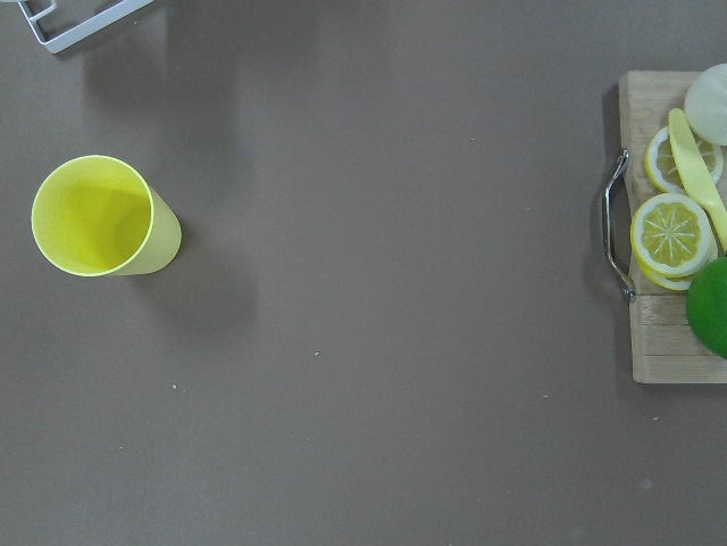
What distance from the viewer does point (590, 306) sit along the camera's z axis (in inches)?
15.90

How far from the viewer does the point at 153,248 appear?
0.346 metres

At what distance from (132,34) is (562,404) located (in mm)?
446

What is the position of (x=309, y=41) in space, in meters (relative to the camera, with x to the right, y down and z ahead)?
(-0.044, -0.189, 0.425)

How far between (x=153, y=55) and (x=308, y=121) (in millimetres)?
137

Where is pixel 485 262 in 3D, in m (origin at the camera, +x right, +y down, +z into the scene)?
(0.094, -0.011, 0.407)

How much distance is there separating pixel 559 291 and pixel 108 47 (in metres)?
0.407

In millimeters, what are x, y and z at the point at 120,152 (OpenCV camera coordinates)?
(-191, -97, 416)

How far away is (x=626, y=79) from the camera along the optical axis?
0.408 m

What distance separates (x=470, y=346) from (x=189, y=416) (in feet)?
0.716

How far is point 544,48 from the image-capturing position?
0.425m

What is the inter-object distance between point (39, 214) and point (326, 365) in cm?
21.6

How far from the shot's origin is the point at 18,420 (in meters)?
0.395

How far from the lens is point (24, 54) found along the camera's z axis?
42.4 cm

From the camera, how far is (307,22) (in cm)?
42.7

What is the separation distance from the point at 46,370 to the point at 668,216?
47.3 centimetres

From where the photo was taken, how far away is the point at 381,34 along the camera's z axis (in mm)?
426

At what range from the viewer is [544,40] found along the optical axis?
0.425 m
